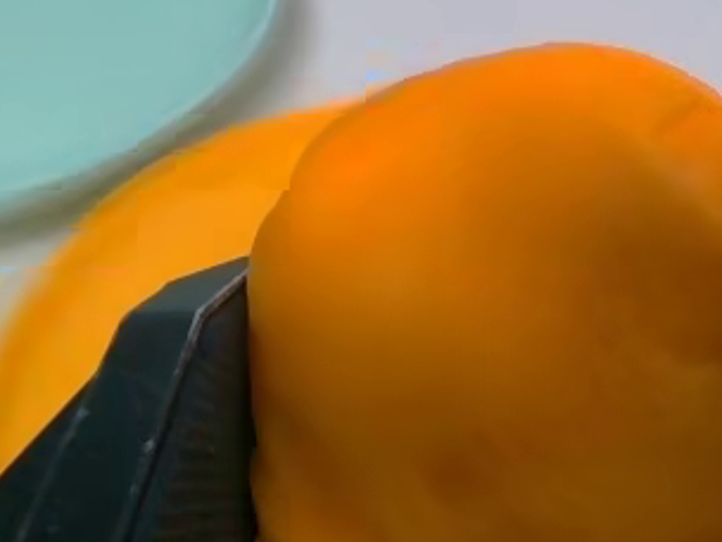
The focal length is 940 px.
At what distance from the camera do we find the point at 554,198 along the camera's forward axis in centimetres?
7.4

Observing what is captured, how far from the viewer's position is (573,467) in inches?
2.82

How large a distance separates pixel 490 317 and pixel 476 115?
0.71 inches

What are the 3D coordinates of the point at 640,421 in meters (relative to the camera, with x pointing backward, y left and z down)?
(-0.072, -0.022, 0.012)

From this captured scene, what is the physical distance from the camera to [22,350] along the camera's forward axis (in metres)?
0.200

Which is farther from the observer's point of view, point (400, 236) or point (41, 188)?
point (41, 188)

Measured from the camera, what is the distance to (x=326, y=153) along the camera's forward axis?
0.279 ft

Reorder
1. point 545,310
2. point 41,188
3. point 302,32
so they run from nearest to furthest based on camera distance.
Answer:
point 545,310
point 41,188
point 302,32

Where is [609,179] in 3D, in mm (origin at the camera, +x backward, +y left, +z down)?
(-75, -20, -7)

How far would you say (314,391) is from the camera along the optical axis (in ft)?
0.257

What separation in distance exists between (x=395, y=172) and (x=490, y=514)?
0.029m

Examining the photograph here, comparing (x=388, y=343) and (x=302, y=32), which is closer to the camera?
(x=388, y=343)

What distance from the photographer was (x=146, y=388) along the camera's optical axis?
0.070 m

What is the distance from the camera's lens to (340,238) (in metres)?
0.078

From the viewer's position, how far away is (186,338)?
75 mm

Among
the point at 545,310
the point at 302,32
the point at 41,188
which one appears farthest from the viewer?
the point at 302,32

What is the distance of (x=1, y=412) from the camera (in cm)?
19.2

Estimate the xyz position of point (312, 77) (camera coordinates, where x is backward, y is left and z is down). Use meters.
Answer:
(-0.284, 0.014, -0.059)

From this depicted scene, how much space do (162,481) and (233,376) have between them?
0.66 inches

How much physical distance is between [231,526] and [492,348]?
27 mm

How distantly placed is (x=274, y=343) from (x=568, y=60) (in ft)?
0.118

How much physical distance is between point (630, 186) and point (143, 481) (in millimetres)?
43

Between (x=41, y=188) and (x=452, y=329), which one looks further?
(x=41, y=188)
